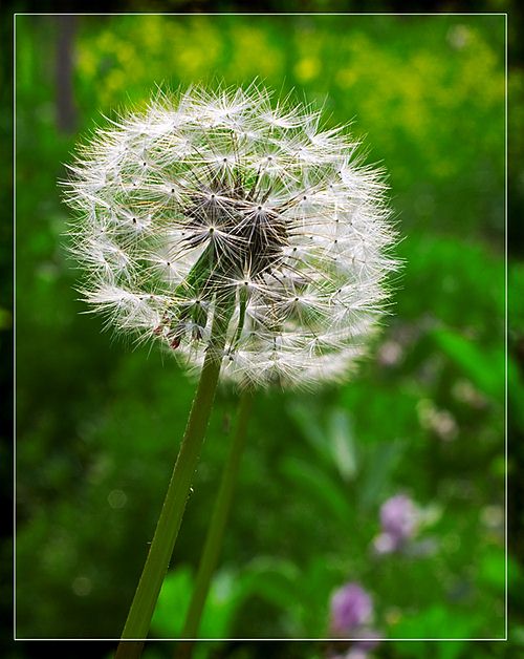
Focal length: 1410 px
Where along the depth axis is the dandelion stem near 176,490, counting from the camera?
About 182 mm.
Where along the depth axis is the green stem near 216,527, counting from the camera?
About 215 mm.
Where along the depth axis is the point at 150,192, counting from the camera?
About 202 mm.
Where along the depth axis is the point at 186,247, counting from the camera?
About 199 mm.
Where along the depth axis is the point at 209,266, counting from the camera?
About 191 mm.
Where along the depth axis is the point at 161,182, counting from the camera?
About 202 mm.
